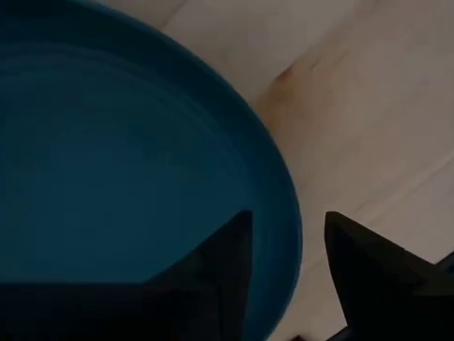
Query: The gripper tips — how far from the dark-teal plate at pixel column 102, row 180? Tell me briefly.
Result: 9.1 centimetres.
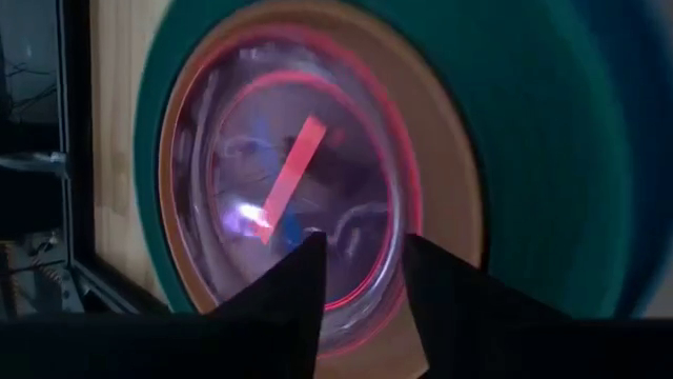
Query: The gripper tips — how far from the translucent pink plate at pixel column 232, row 158? Tell me briefly.
Result: 10.5 centimetres.
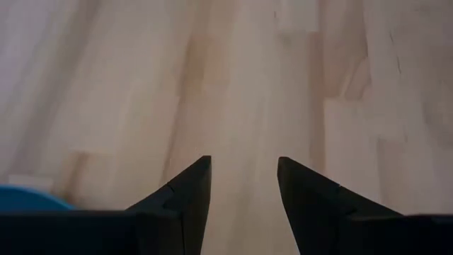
Query: The gripper tips — how far from the blue plate at pixel column 29, row 198? Tell me briefly.
Result: 18.3 centimetres.
